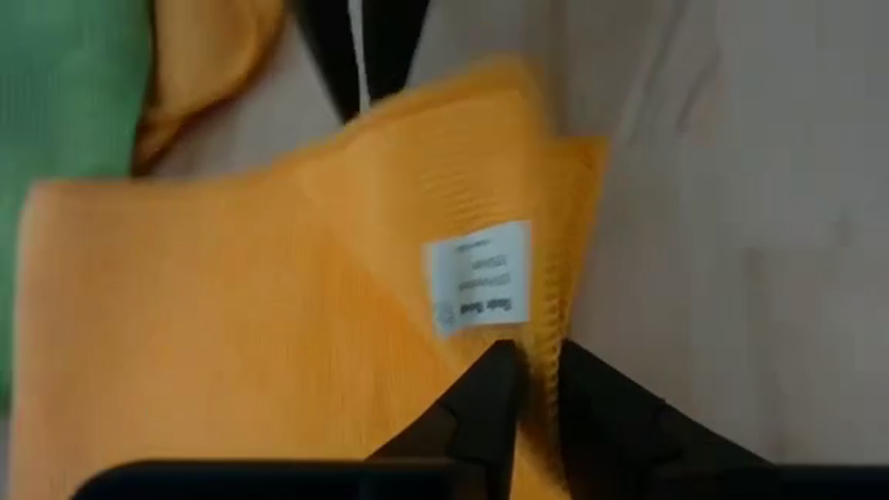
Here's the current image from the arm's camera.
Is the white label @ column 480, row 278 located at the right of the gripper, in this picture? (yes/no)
no
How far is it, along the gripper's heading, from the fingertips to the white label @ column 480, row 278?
0.010 m
